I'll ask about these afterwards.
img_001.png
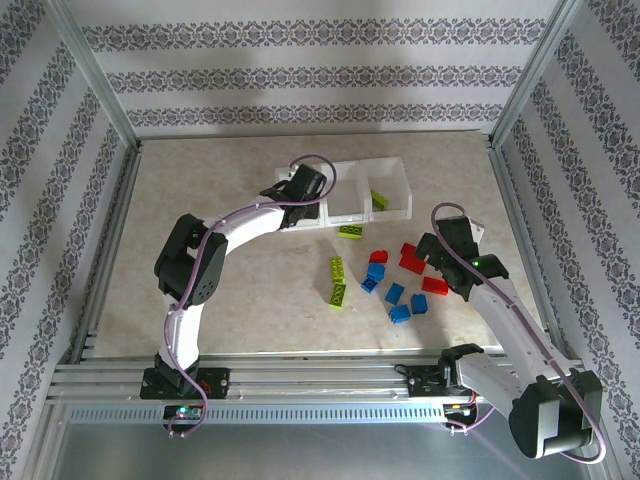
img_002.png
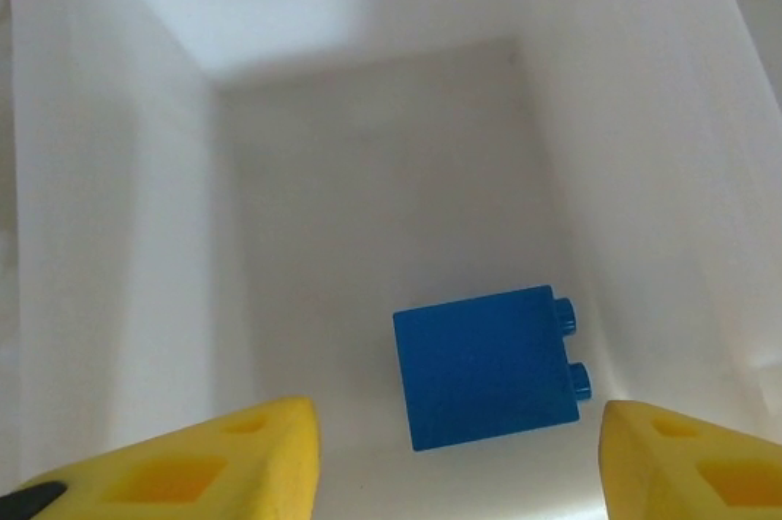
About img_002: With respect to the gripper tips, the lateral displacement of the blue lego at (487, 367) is 6 millimeters to the right.
